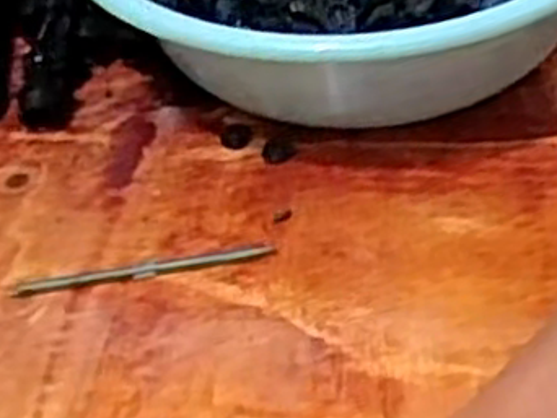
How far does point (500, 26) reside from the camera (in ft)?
1.409

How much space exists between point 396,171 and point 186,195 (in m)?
0.101

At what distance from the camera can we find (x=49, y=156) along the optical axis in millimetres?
545

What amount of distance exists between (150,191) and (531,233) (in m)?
0.182

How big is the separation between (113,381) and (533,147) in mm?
222

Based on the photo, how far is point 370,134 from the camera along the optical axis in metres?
0.518

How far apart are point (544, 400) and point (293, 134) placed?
8.55 inches

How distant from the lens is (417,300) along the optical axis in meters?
0.456

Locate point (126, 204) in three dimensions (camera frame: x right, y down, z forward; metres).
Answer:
(-0.072, -0.003, 0.515)

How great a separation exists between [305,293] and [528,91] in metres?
0.164

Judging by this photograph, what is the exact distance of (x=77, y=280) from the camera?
0.486m

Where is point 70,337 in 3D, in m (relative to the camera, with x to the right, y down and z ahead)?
(-0.087, 0.054, 0.467)

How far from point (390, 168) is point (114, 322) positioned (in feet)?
0.479

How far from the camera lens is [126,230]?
0.505m

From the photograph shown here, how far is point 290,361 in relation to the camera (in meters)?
0.443

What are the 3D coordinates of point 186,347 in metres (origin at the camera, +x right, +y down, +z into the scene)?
(-0.038, 0.057, 0.453)

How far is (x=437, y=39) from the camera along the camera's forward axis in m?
0.429

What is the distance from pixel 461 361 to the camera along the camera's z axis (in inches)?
16.95
